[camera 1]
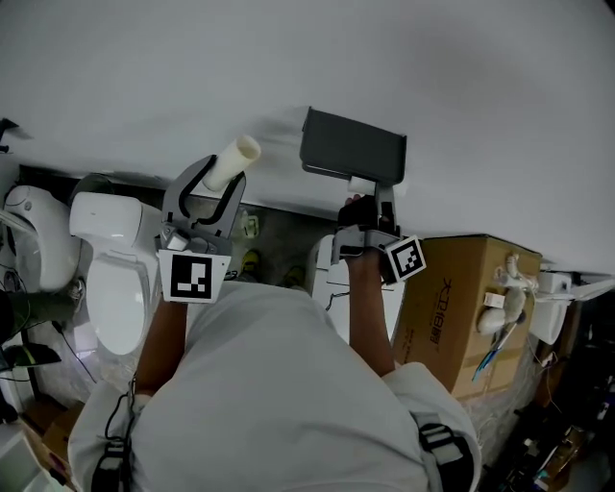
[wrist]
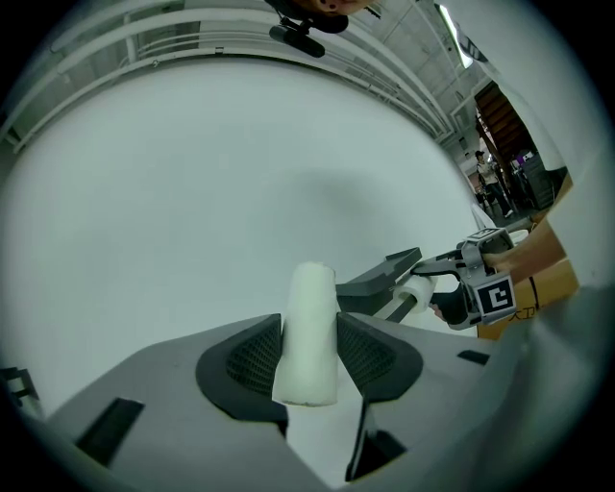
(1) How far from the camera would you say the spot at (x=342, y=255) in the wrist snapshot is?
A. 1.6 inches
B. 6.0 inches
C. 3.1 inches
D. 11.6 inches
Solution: D.
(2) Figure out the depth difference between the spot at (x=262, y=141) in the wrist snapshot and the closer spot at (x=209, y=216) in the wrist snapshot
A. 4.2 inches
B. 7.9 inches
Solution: A.
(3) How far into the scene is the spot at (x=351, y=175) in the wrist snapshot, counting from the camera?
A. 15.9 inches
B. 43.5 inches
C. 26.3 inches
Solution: A.
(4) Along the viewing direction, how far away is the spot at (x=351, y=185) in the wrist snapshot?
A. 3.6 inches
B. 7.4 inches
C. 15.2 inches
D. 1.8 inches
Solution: C.
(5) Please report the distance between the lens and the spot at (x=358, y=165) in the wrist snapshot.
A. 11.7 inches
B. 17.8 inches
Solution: B.
